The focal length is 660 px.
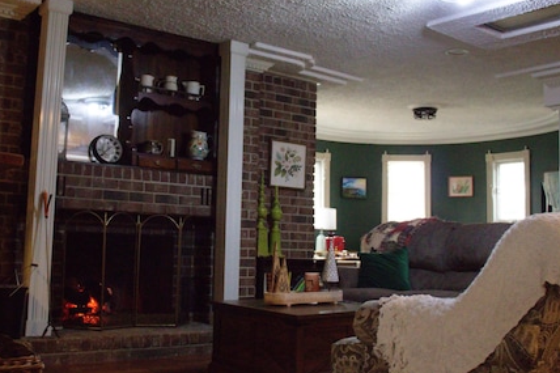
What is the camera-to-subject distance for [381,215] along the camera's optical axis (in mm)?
10178

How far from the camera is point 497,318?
206 cm

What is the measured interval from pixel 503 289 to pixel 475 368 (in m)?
0.26

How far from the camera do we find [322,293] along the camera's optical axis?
397cm

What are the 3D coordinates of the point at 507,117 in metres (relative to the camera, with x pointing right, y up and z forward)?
(2.96, 0.91, 8.82)

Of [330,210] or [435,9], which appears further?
[330,210]

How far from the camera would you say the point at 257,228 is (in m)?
6.03

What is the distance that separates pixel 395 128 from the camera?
9.85 meters

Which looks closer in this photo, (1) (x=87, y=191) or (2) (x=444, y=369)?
(2) (x=444, y=369)

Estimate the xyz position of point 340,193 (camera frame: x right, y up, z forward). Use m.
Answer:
(0.91, -0.10, 10.01)

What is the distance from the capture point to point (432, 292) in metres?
5.13

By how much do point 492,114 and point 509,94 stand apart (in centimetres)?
112

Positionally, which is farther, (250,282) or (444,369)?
(250,282)

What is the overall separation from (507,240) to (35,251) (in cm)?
343

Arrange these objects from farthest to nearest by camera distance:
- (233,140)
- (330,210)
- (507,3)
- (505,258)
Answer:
1. (330,210)
2. (233,140)
3. (507,3)
4. (505,258)

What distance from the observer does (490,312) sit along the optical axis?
2075 mm

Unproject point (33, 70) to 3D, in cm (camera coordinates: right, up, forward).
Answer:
(-182, 86, 479)

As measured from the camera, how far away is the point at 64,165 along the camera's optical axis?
4.76 metres

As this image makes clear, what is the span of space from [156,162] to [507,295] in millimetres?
3726

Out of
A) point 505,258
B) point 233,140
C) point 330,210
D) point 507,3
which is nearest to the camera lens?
point 505,258

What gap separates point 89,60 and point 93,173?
1.00m

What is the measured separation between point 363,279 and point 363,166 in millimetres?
4912

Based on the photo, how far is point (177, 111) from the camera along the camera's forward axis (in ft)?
18.7
